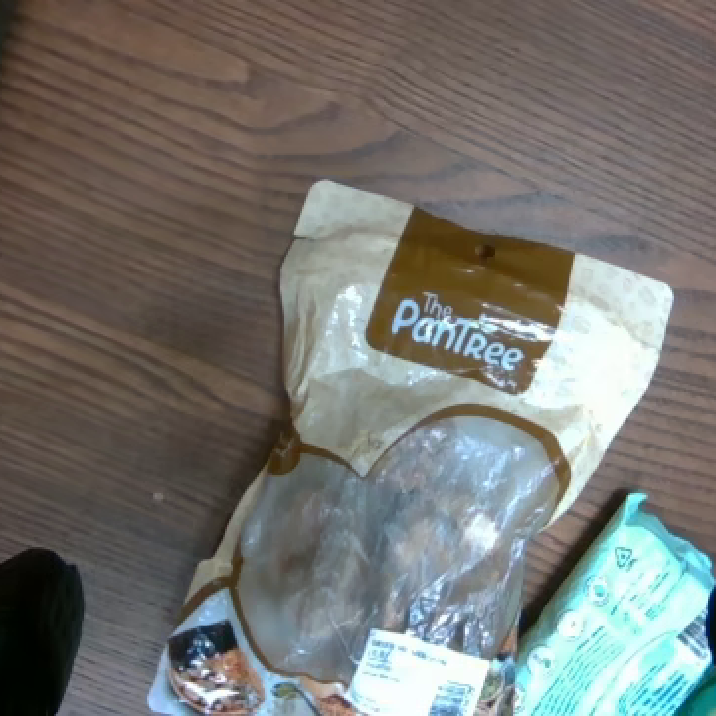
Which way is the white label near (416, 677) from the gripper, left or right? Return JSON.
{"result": "right"}

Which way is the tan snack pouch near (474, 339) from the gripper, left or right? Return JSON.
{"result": "right"}

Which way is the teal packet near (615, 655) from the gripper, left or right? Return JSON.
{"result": "right"}

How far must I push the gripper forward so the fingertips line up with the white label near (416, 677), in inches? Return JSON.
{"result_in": 3.9}

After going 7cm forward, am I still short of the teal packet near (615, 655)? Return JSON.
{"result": true}

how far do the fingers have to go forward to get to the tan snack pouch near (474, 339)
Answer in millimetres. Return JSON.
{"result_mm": 158}

